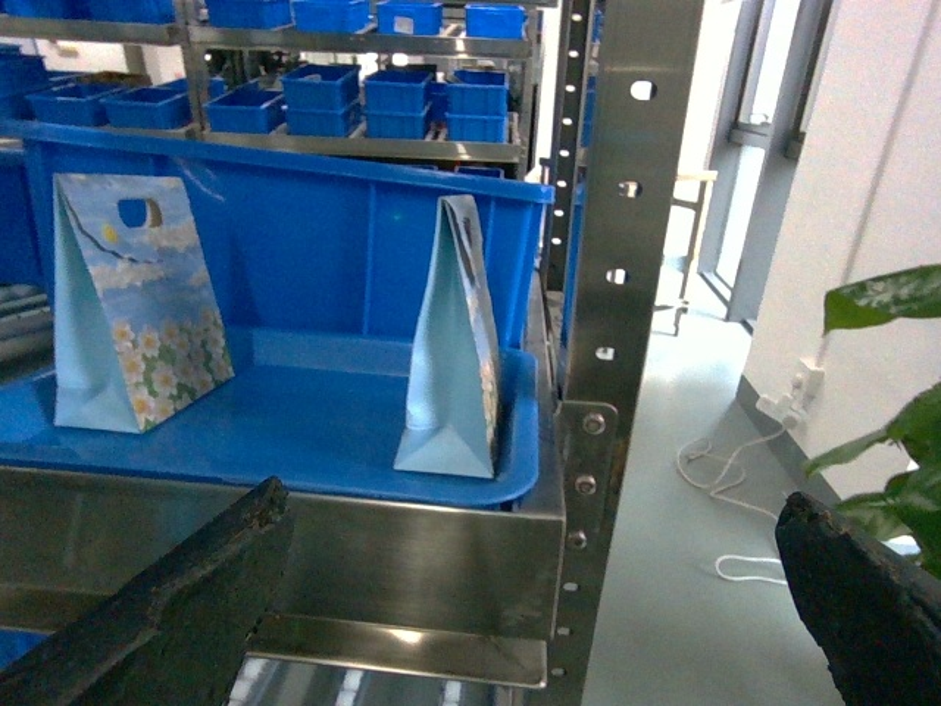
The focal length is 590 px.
**Measured only along the gripper's pointing direction, how far away from the fingertips is the steel rack post seen at 616,294?**
0.254m in the pointing direction.

**Measured only along the gripper's pointing direction, how far away from the fingertips is the edge-on bag seen at 456,353?**
0.198m in the pointing direction.

**Measured only along the gripper's pointing direction, how far away from the fingertips is the daisy-faced bag seen at 136,311?**
0.243m in the pointing direction.

**Checking alignment with the edge-on bag seen at 456,353: does the arm go left or right?**
I'm going with left.

**Please report the left/right offset of the steel rack post seen at 616,294 from the gripper.**
0.067m right, roughly.

**Where's the daisy-faced bag seen at 136,311 relative to the claw, left or right?**
Left for the daisy-faced bag seen at 136,311.

